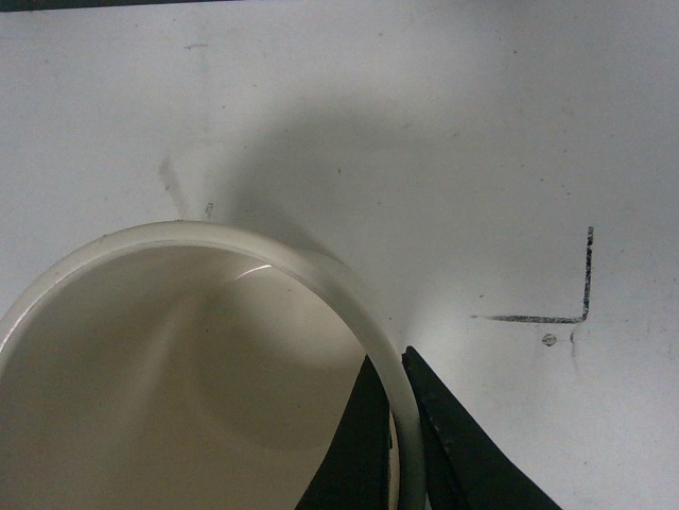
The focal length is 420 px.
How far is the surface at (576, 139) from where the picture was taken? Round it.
0.15 m
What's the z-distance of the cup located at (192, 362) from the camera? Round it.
0.15 m
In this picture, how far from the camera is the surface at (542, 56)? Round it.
0.15 m
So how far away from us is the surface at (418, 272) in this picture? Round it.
0.16 m
